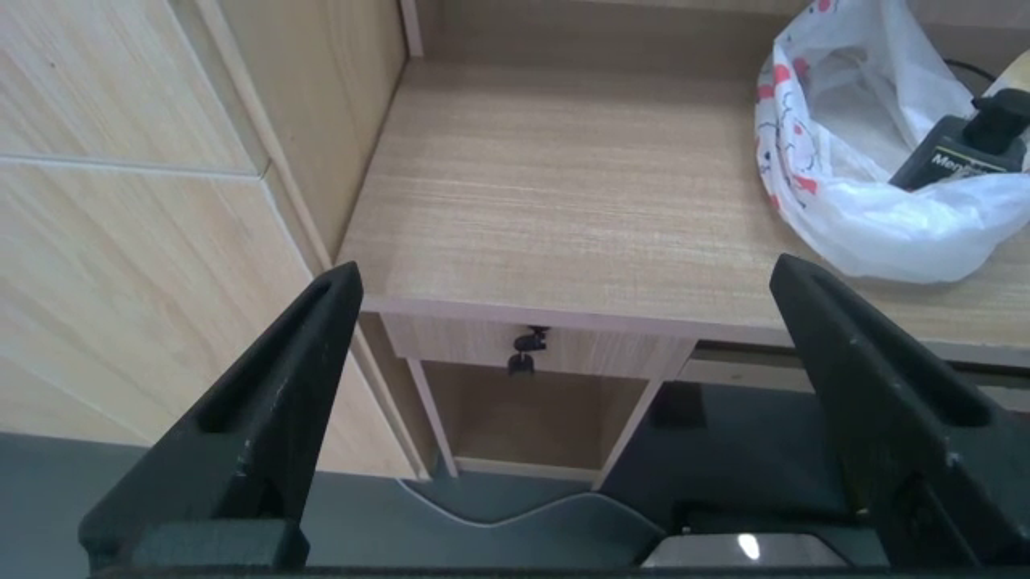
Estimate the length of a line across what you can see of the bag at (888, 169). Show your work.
Physical span ≈ 27.6 cm
Endpoints: (783, 31), (967, 274)
Span in pixels = √((967 - 783)² + (274 - 31)²) = 305 px
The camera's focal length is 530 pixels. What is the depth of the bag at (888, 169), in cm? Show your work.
Depth = focal length × physical span / span in pixels = 530 × 27.6 / 305 = 48.0 cm
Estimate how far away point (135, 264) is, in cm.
43.1
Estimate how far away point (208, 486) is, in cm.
7.1
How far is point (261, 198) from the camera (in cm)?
34.9
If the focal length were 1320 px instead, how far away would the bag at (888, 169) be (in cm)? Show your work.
Depth = focal length × physical span / span in pixels = 1320 × 27.6 / 305 = 119.4 cm
